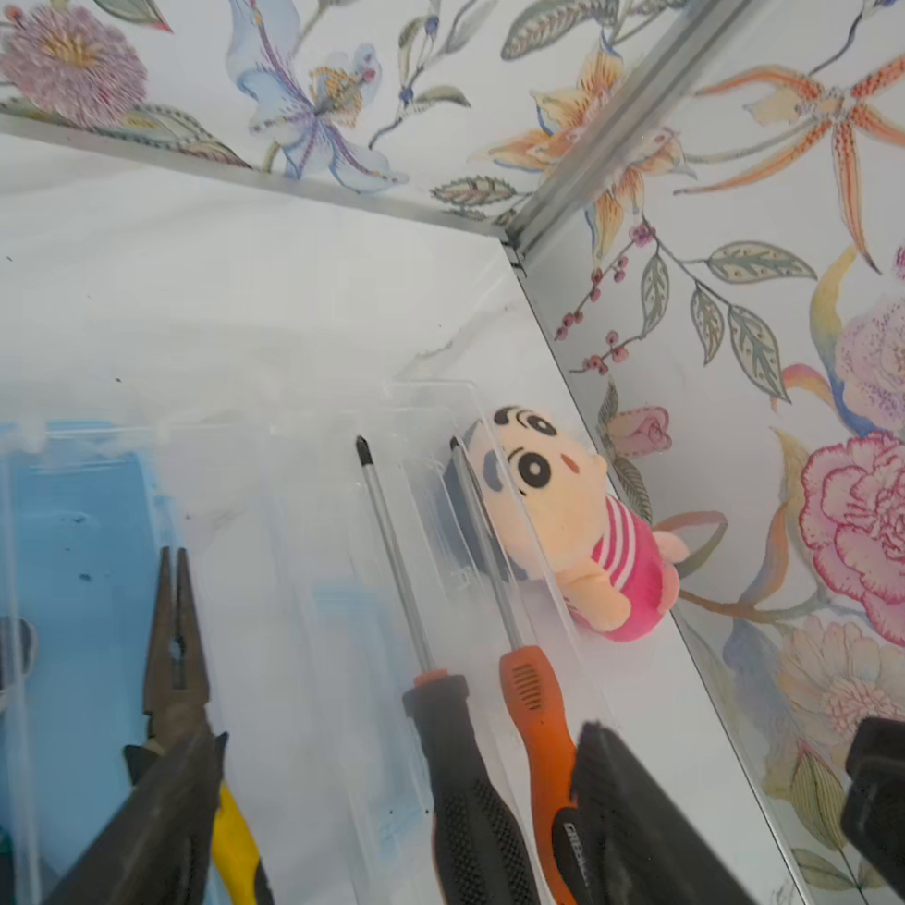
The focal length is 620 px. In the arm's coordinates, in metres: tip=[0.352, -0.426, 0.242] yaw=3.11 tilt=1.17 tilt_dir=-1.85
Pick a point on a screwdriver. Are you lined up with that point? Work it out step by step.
Screwdriver: at (477, 839)
Spot straight below the gripper: (105, 859)
Error right in the picture ≈ 0.089 m
Error up in the picture ≈ 0.001 m
Picture right, in the arm's axes = (cos(yaw), sin(yaw)) = (cos(3.11), sin(3.11)) = (-1.000, 0.032)
Picture up, in the arm's axes = (-sin(yaw), cos(yaw)) = (-0.032, -1.000)
Move = error right × picture right + error up × picture up = 0.089 × (-1.000, 0.032) + 0.001 × (-0.032, -1.000) = (-0.089, 0.002) m
New position = tip + move = (0.352, -0.426) + (-0.089, 0.002) = (0.263, -0.424) m
Length of the move = √((-0.089)² + 0.002²) = 0.089 m
Lined up (within 0.02 m)? 0.089 ≥ 0.02, so no
